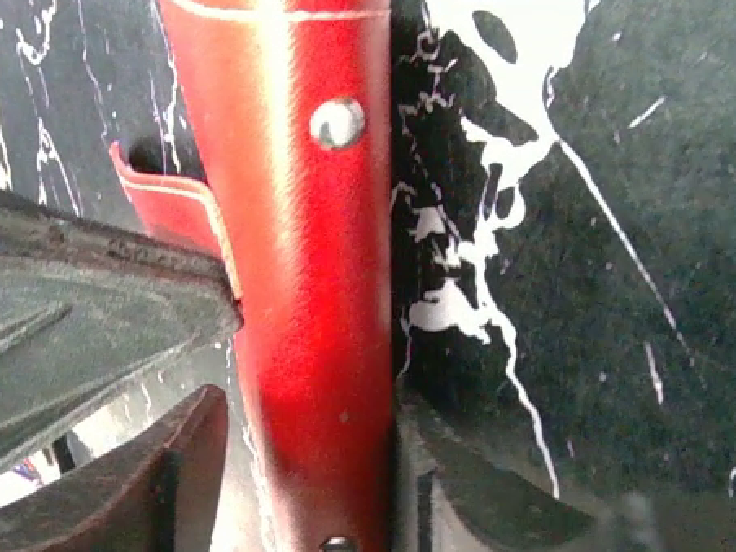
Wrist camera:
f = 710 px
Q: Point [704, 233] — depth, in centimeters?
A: 9.4 centimeters.
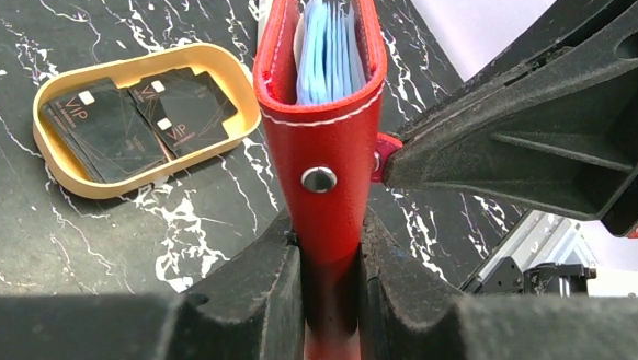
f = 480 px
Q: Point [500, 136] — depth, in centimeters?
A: 14.5 centimeters.
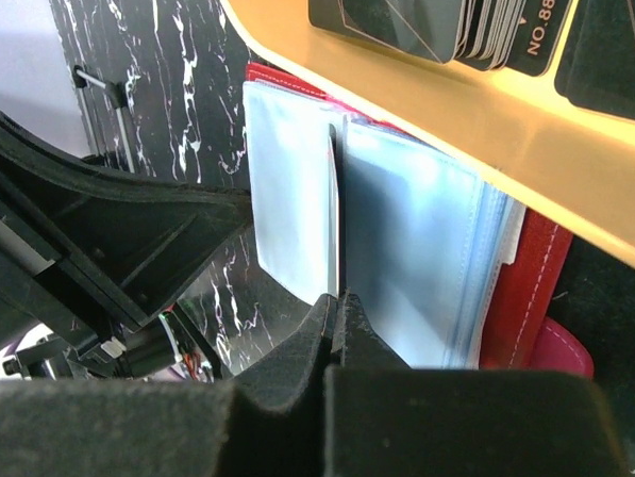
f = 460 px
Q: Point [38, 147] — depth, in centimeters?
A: 20.4 centimeters.
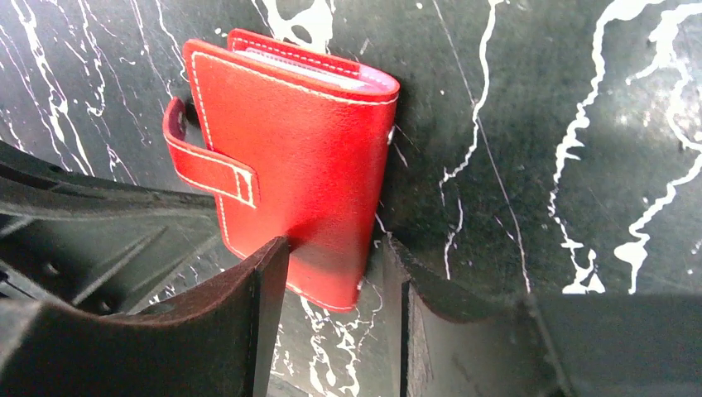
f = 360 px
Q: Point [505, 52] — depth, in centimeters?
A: 9.7 centimeters.
